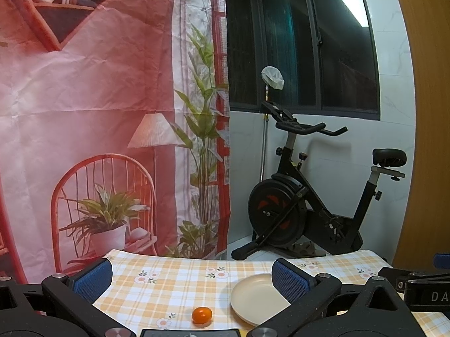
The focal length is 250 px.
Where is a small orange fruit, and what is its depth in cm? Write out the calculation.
Pixel: (202, 315)
Endpoints: (191, 315), (212, 315)
Size in the image = 212 - 191 = 21 px
Physical size ≈ 4.1 cm
Distance = focal length · physical size / size in the image = 250 · 4.1 / 21 = 48.8 cm
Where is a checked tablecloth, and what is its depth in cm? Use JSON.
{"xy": [169, 286], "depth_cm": 59.8}
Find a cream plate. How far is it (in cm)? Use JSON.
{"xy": [250, 301], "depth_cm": 51.9}
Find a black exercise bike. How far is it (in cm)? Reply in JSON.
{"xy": [312, 203], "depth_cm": 137.2}
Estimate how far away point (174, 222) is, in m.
1.035
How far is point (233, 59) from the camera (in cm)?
171.1
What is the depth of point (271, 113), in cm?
137.4
